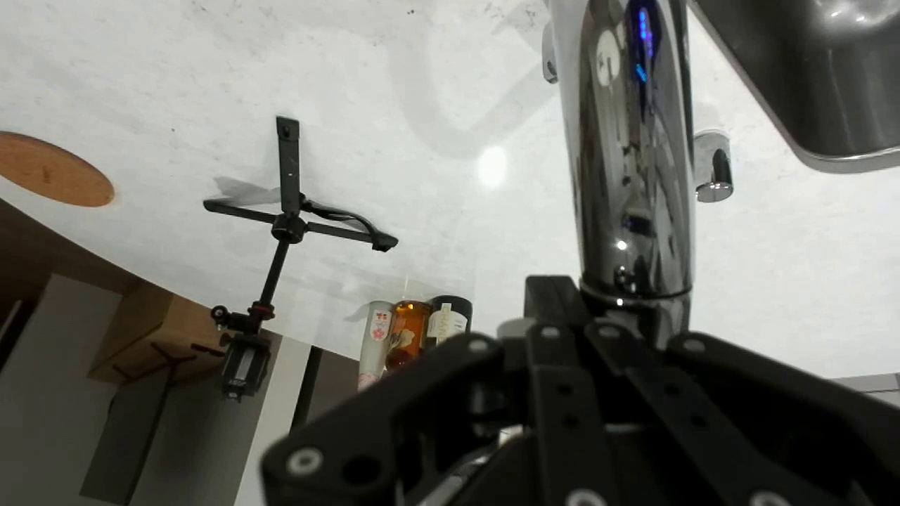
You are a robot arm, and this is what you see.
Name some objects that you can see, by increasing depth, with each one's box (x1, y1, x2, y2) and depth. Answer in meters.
- small chrome knob: [694, 131, 733, 202], 0.543 m
- black camera tripod: [203, 117, 398, 401], 0.625 m
- stainless steel sink: [691, 0, 900, 172], 0.627 m
- round wooden board: [0, 132, 115, 207], 0.789 m
- dark bottle: [425, 295, 472, 349], 1.006 m
- clear bottle: [358, 301, 394, 390], 1.050 m
- amber glass bottle: [385, 301, 431, 370], 1.056 m
- wooden cabinet: [88, 283, 225, 384], 2.562 m

